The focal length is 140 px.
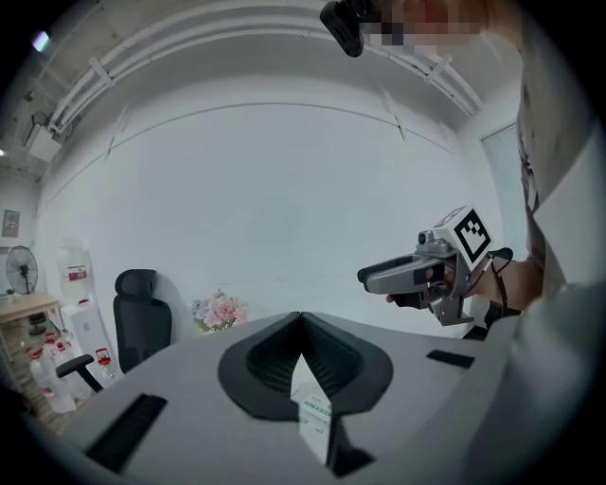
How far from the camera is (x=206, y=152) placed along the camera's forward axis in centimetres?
63.0

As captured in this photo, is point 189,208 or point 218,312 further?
point 189,208

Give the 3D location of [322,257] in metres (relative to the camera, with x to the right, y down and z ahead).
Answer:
(0.097, 0.071, 0.691)

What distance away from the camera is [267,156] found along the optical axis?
2.212 ft

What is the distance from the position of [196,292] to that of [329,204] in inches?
31.87

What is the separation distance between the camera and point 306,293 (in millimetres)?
673

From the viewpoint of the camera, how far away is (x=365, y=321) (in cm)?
70.9

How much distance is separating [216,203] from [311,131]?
66.7 centimetres

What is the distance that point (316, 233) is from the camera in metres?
0.692

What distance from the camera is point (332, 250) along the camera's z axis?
699 mm

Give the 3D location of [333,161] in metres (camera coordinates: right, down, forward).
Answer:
(0.173, -0.452, 0.721)

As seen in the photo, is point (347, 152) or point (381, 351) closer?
point (381, 351)

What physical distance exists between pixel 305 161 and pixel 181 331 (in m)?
1.156

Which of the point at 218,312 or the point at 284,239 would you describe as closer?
the point at 218,312

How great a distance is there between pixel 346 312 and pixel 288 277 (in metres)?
0.363

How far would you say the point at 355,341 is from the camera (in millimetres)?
62

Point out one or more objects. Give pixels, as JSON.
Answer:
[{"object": "pack", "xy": [311, 413]}]

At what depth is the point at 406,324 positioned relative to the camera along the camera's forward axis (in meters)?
0.753
